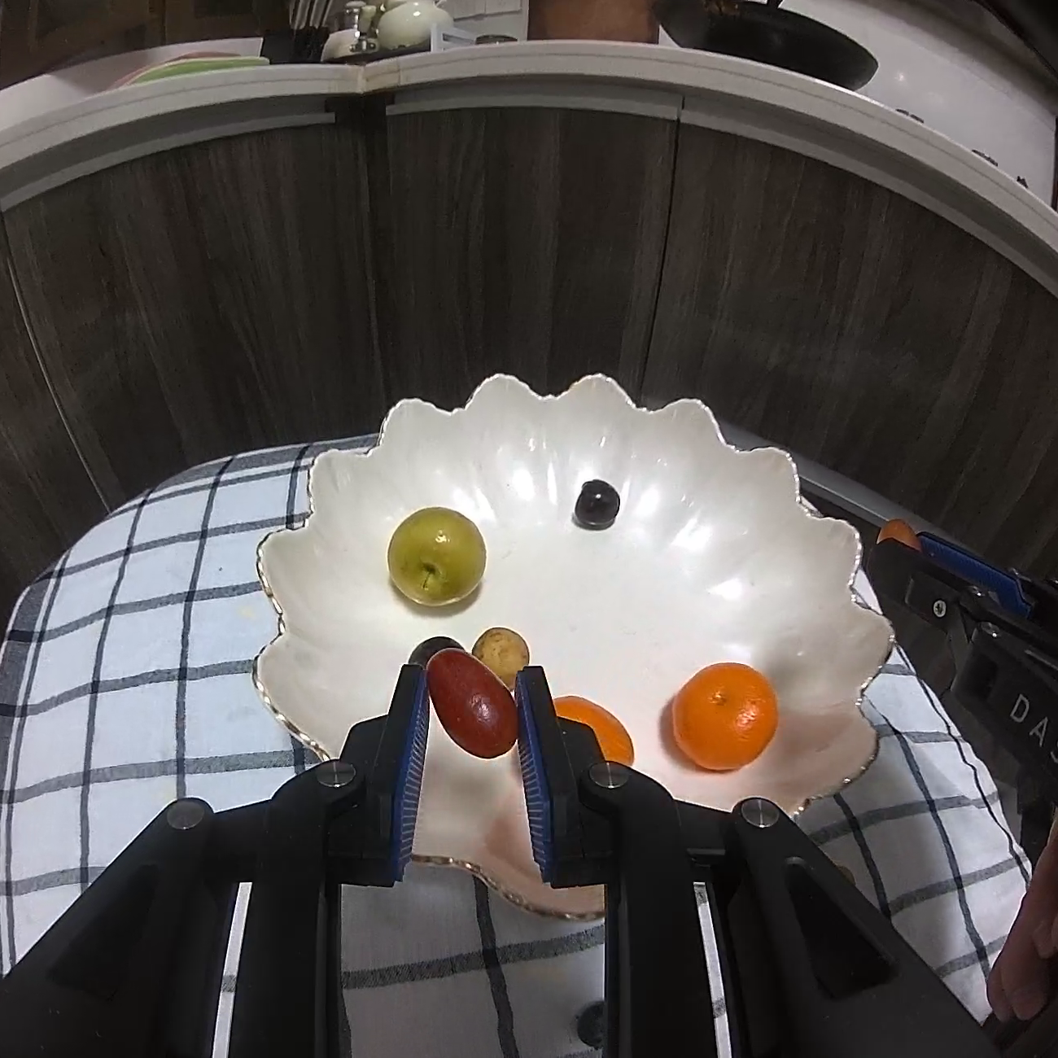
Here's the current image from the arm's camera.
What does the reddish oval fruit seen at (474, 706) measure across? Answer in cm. 1.7cm
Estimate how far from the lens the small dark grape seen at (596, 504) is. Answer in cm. 28.1cm
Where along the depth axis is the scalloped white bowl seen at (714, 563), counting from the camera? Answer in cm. 26.6cm
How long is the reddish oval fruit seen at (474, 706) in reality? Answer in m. 0.029m
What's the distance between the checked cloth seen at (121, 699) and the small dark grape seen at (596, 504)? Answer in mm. 289mm
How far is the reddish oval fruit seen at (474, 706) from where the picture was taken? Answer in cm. 11.1cm
